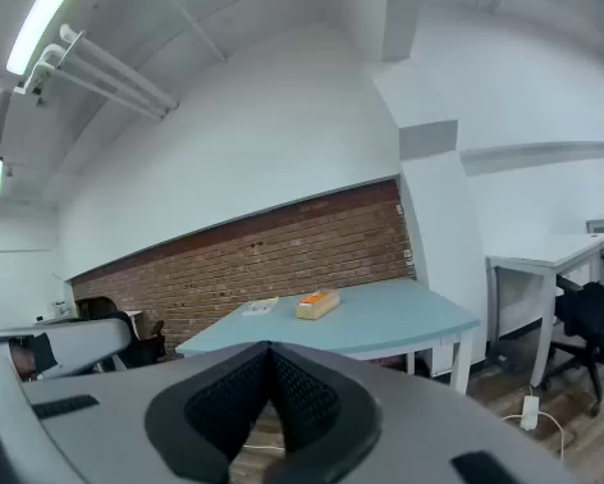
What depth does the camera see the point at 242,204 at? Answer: roughly 1.37m
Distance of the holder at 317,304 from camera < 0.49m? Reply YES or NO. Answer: NO
